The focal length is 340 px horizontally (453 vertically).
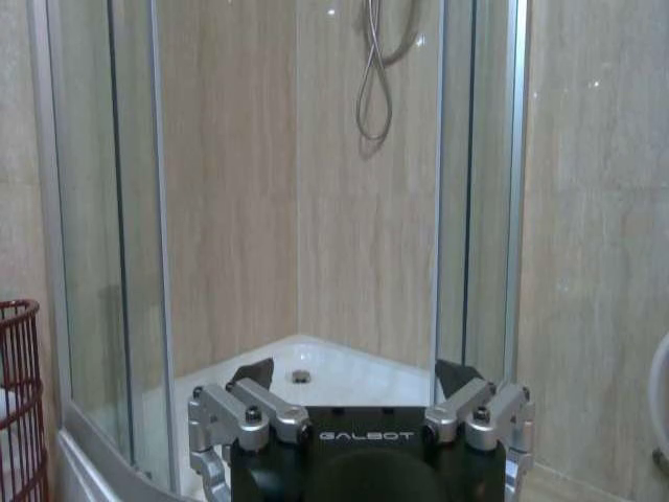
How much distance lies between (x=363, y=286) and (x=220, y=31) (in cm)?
82.1

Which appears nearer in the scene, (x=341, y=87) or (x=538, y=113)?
(x=538, y=113)

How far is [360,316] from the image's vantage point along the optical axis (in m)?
1.288

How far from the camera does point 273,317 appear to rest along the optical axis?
133.6 centimetres

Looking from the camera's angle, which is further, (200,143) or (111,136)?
(200,143)

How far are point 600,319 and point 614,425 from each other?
0.670 feet

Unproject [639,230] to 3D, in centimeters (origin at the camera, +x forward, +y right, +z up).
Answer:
(78.0, 69.4, 4.5)

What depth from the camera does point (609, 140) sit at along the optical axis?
794mm

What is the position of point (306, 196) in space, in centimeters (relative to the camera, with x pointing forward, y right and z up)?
(140.4, -13.0, 18.7)

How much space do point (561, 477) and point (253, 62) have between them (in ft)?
4.498

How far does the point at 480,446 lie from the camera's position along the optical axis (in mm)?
131

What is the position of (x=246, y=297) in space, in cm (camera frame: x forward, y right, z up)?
(123.3, -33.4, -11.1)

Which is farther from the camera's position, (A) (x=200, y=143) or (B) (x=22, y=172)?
(A) (x=200, y=143)

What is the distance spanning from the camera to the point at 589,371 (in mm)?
867

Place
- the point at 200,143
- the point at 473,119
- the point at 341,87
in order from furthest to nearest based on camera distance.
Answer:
the point at 341,87
the point at 200,143
the point at 473,119

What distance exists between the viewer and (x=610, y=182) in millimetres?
798

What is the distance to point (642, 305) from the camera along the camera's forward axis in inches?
31.35

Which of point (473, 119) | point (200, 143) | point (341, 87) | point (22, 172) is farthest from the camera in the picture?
point (341, 87)

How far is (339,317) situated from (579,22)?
98.7 cm

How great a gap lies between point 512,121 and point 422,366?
2.095 ft

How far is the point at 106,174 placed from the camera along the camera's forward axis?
65.6 centimetres

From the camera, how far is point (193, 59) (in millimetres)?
1065

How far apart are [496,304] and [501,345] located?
88mm
